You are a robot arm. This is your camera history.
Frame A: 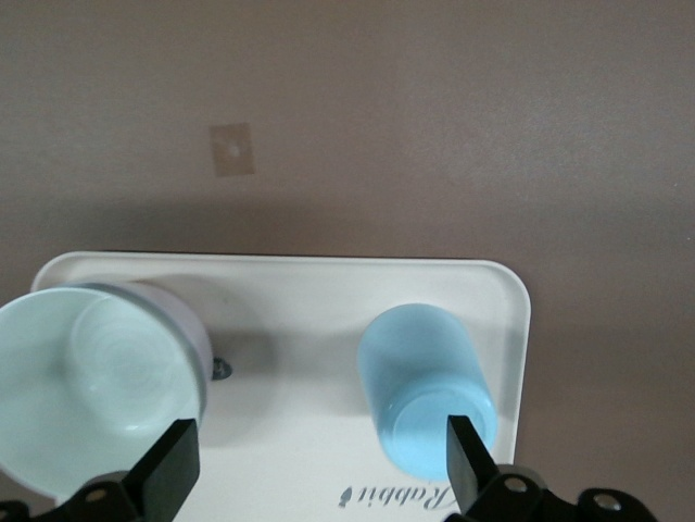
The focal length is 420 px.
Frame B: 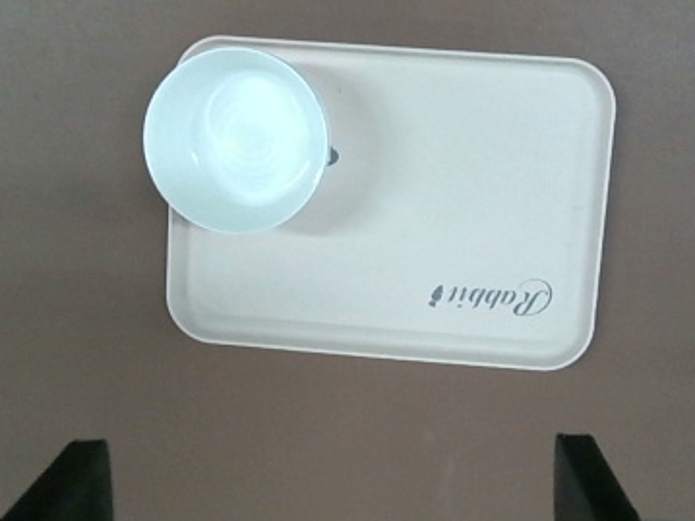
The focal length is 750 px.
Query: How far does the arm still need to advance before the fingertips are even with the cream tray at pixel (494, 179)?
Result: 36.4 centimeters.
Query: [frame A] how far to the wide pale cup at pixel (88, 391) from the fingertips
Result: 17.7 centimeters.
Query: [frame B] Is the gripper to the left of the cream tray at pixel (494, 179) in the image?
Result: Yep.
